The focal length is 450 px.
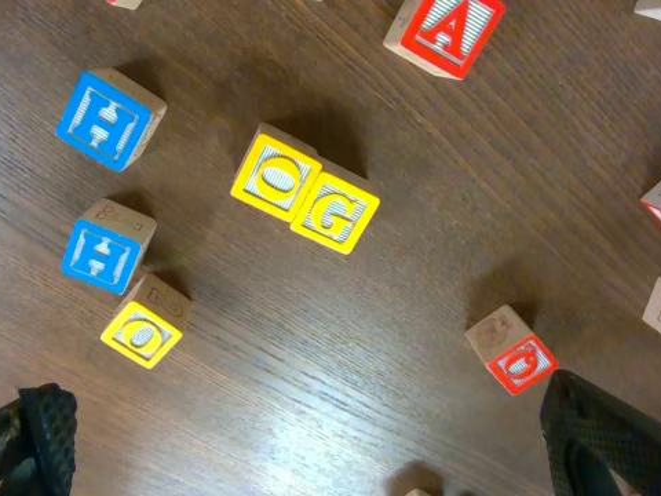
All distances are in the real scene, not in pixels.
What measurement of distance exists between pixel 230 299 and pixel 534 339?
164 mm

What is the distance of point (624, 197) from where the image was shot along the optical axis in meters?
0.248

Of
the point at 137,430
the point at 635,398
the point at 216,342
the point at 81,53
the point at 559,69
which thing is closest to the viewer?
the point at 81,53

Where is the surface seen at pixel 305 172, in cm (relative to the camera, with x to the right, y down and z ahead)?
(-1.1, -3.2, 19.2)

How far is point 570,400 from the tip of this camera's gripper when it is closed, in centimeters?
5.3

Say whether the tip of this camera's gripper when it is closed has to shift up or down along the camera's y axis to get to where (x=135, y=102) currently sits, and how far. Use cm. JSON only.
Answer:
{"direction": "up", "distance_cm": 9.2}

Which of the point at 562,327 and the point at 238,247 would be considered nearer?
the point at 238,247

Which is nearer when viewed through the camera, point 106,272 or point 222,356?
point 106,272

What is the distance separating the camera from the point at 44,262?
0.741ft

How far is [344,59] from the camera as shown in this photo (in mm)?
204

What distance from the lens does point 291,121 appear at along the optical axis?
0.212m

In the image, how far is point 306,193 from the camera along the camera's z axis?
195mm

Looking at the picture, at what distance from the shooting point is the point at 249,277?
242 mm

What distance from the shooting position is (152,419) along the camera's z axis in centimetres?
27.4

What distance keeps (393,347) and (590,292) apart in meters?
0.118

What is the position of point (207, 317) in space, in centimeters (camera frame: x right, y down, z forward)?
(-7.0, 3.9, 24.9)

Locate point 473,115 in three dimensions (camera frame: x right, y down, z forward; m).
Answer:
(0.068, -0.064, 0.221)

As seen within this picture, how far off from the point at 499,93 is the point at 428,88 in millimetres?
34

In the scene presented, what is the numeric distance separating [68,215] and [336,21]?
0.161 meters

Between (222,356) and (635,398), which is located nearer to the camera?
(222,356)

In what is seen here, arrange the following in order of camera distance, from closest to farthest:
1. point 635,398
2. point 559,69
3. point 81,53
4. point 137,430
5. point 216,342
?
1. point 81,53
2. point 559,69
3. point 216,342
4. point 137,430
5. point 635,398

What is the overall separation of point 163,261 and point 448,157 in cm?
15.7

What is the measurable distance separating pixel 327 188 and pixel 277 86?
5.5 cm

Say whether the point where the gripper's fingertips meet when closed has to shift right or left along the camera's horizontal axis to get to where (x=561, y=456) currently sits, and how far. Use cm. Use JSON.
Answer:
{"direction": "right", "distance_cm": 5.1}

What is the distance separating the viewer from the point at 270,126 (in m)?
0.211

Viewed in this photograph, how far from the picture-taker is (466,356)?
0.916ft

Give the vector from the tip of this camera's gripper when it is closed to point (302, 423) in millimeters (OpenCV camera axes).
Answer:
(-10, 79, 192)
